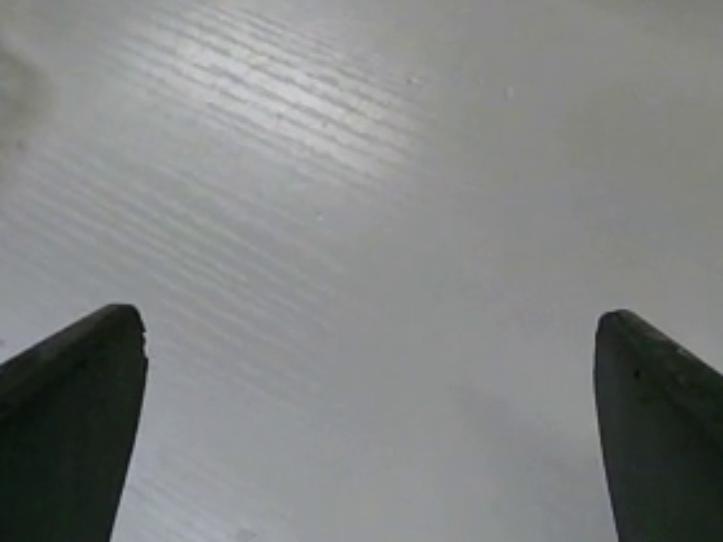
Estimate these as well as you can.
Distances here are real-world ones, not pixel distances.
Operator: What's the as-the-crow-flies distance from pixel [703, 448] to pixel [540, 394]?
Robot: 19.6 centimetres.
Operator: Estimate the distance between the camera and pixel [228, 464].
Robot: 31.0 centimetres.
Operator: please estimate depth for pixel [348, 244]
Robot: 30.2 centimetres.
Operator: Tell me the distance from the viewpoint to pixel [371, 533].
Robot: 30.1 centimetres.
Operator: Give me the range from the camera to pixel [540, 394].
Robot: 29.1 centimetres.
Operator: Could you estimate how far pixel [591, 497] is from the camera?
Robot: 28.8 centimetres.
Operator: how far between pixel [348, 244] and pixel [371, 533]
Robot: 8.5 centimetres.
